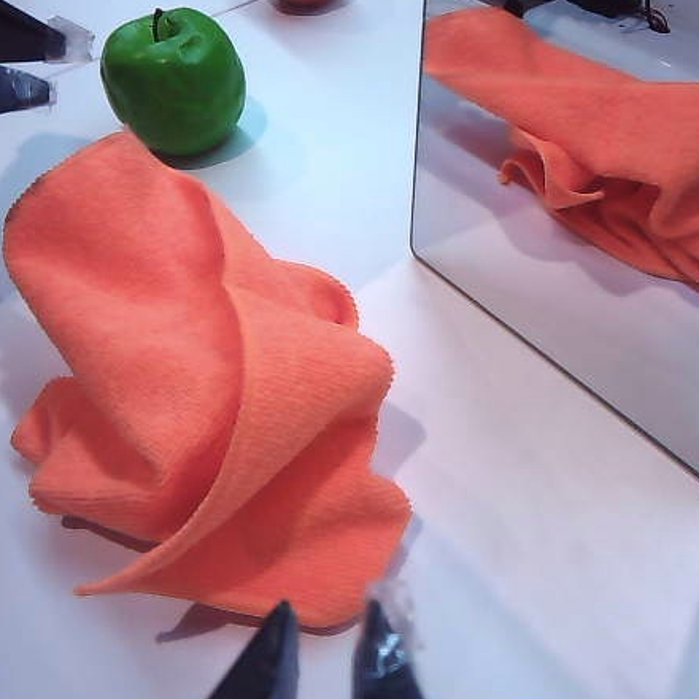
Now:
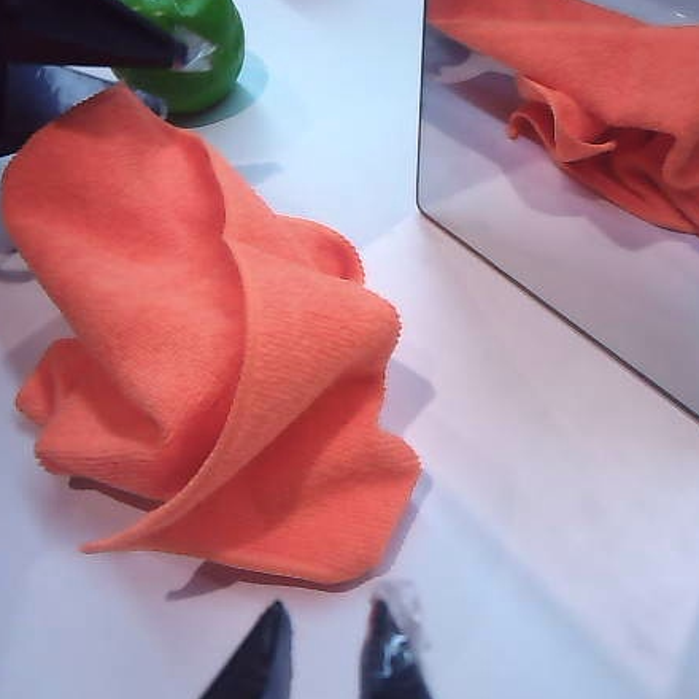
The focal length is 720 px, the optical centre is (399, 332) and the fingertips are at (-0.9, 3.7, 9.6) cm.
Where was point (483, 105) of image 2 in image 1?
[476, 152]
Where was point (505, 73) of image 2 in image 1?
[498, 123]
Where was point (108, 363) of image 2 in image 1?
[106, 404]
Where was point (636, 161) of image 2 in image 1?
[623, 209]
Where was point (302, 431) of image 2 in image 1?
[295, 474]
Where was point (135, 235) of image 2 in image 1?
[135, 278]
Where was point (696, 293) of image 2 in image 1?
[681, 338]
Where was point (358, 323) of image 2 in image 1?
[352, 368]
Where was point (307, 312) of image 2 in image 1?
[303, 357]
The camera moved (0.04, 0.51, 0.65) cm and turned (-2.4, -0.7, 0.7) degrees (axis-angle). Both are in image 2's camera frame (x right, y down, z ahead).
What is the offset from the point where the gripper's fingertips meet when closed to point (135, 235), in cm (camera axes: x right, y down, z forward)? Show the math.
Match in image 1: (135, 278)
Lens distortion: small, but the point shifts too little to triangulate reliably
Estimated depth ≈ 30.6 cm
Right of the camera = (x - centre x) × depth / focal length = (135 - 399) × 30.6 / 720 = -11.2 cm
Down from the camera = (y - centre y) × depth / focal length = (235 - 332) × 30.6 / 720 = -4.1 cm
From the fingertips = (right, down, depth) - fingertips = (-11.2, -4.1, 30.6) - (-0.9, 3.7, 9.6) = (-10.3, -7.8, 21.0) cm
If I closed now, would that point be between the fingertips? no
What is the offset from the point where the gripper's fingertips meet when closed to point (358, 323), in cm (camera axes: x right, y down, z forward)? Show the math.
Match in image 1: (352, 368)
Lens distortion: small
Corrected for the turn = (352, 368) rotated by (2.4, 0.7, -0.7) degrees = (361, 338)
Shift in y = 338 - 323 = 15 px
Pixels from centre = 338 - 332 = 6 px
Depth = (focal length × move down - pixels from centre × move ahead) / shift = (720 × 0.51 - 6 × 0.65) / 15 = (367.2 - 3.9) / 15 = 363.3 / 15 = 24.2 cm
Right of the camera = (x - centre x) × depth / focal length = (358 - 399) × 24.2 / 720 = -1.4 cm
Down from the camera = (y - centre y) × depth / focal length = (323 - 332) × 24.2 / 720 = -0.3 cm
From the fingertips = (right, down, depth) - fingertips = (-1.4, -0.3, 24.2) - (-0.9, 3.7, 9.6) = (-0.5, -4.0, 14.6) cm
If I closed now, would that point be between the fingertips? no
